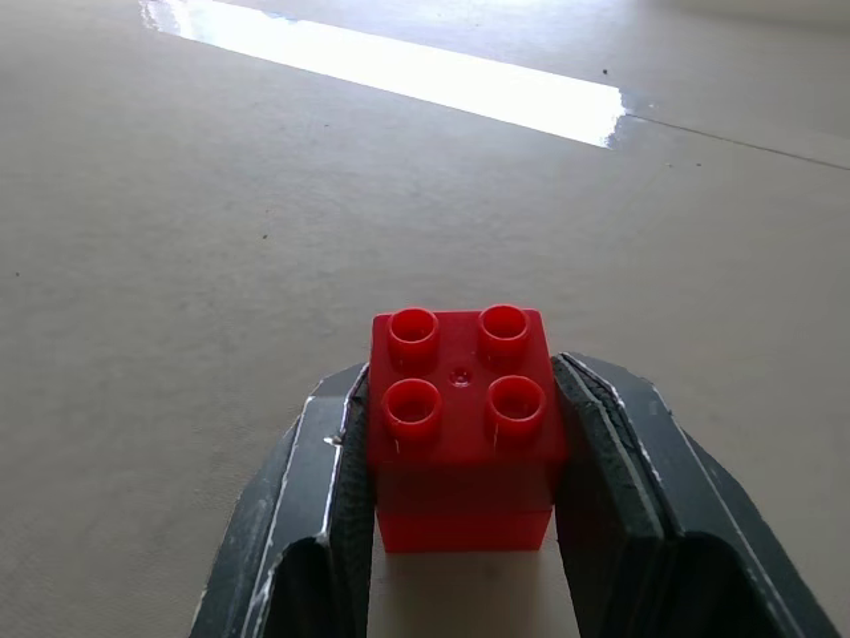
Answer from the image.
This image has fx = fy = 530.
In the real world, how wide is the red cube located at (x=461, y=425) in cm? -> About 2.9 cm.
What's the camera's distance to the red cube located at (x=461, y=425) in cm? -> About 7.9 cm.
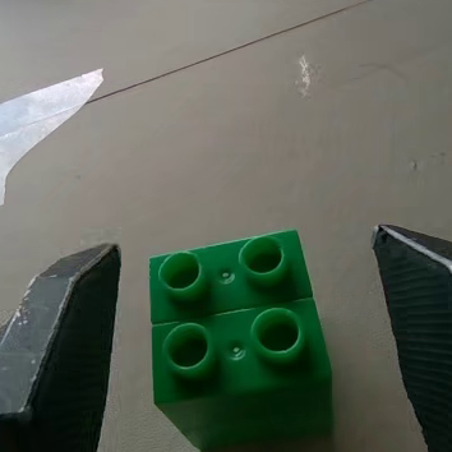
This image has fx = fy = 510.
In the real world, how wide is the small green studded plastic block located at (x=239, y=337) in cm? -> About 3.2 cm.
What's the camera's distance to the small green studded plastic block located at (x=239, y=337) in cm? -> About 9.5 cm.
